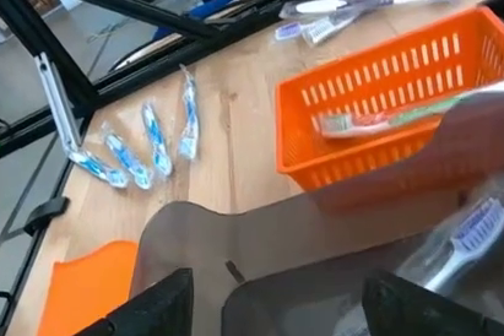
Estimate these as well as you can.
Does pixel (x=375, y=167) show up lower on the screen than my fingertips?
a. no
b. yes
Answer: a
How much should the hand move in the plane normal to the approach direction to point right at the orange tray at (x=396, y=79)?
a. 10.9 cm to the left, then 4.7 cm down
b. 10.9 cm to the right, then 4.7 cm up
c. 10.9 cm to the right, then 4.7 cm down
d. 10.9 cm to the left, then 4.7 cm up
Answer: b
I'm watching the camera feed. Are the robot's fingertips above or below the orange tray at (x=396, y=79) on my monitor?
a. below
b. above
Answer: a
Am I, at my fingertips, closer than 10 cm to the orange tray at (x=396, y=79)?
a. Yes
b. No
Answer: b
